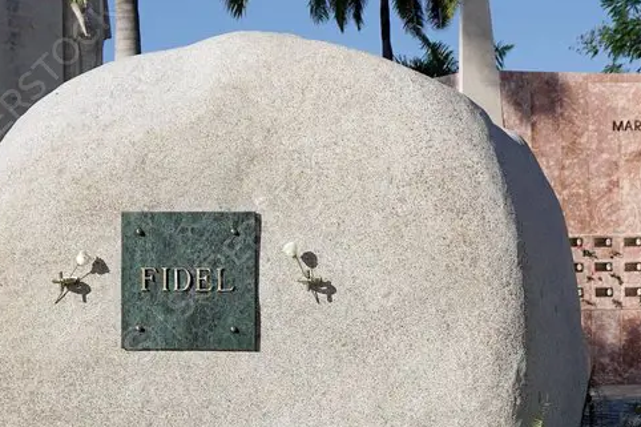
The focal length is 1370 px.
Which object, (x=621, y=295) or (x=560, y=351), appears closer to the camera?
(x=560, y=351)

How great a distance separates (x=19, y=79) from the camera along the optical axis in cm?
4138

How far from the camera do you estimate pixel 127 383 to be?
27.8ft

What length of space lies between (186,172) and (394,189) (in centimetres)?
130

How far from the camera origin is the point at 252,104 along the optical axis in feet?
28.2

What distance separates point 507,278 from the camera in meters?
8.22

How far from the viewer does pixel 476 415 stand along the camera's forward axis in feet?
26.4

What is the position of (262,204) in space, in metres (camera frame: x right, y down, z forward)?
(-0.36, -0.06, 8.49)

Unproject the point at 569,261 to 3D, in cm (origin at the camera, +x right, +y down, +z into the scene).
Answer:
(176, 34, 964)

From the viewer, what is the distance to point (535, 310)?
27.4ft

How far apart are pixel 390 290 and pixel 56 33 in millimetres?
35929

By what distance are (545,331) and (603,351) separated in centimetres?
1575

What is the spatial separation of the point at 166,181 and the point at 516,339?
237 cm

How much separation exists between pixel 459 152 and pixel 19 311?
2905mm

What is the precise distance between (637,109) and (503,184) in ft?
52.6

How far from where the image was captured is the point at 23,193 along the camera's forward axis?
8672mm

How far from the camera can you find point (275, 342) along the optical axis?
27.4 ft

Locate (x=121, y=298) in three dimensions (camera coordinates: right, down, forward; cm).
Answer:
(-124, 53, 855)

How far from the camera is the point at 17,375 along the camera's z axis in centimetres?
853

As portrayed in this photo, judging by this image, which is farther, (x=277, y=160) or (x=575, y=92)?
(x=575, y=92)

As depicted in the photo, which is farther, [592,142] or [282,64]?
[592,142]
